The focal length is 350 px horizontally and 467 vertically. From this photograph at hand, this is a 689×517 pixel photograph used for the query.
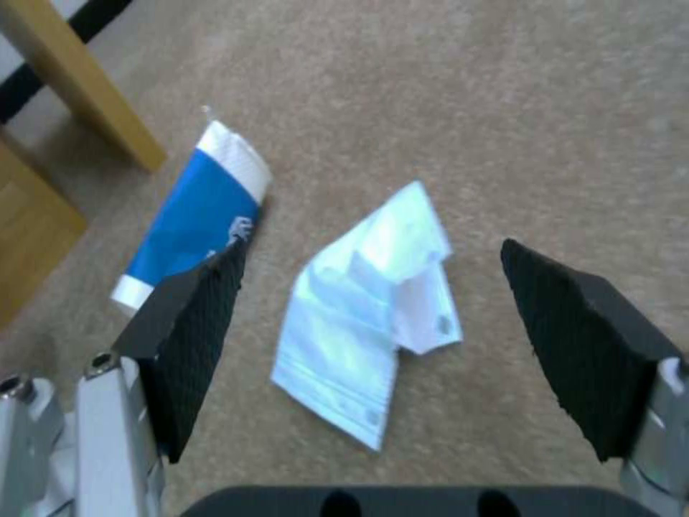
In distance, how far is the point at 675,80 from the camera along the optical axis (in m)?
0.206

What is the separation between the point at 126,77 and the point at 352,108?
1.671 feet

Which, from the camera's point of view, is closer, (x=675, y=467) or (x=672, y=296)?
(x=675, y=467)

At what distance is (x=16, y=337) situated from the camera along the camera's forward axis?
0.361 meters

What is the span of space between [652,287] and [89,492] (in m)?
0.216

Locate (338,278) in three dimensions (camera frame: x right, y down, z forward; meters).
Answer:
(-0.003, 0.009, 0.194)

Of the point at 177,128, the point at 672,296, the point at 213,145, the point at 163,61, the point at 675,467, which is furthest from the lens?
the point at 163,61

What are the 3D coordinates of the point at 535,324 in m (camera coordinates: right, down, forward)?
(0.060, 0.016, 0.108)

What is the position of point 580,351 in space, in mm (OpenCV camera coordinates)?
(61, 18, 89)

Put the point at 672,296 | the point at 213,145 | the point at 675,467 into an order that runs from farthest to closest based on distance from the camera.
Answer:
1. the point at 213,145
2. the point at 672,296
3. the point at 675,467

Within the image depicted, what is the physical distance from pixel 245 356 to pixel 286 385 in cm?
5.0

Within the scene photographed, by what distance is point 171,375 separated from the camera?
0.081 metres

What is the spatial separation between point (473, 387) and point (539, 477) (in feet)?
0.128

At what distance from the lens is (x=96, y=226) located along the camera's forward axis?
40.9cm

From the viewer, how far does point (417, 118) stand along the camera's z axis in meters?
0.280

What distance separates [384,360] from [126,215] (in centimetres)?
35.6

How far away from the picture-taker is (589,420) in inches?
3.38

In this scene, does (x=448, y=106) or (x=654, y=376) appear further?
(x=448, y=106)

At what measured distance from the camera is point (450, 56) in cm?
30.0

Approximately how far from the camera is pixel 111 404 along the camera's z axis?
0.217ft

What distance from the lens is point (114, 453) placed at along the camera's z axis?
6.0 centimetres

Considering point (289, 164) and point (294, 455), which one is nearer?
point (294, 455)

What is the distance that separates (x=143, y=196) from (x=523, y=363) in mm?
404
